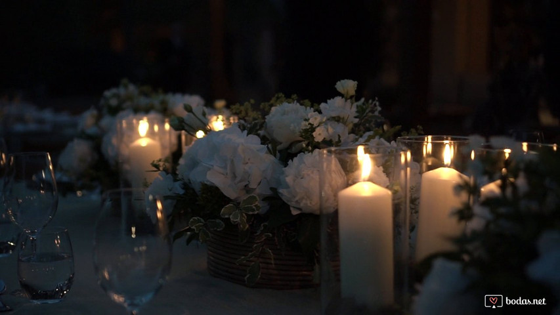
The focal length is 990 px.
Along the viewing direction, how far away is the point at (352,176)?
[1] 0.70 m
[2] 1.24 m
2
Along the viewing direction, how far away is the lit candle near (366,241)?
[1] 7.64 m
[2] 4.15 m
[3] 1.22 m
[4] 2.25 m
3
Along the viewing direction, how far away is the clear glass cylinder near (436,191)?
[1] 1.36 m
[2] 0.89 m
1
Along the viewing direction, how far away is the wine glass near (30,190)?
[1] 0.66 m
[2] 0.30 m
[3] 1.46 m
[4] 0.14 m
3
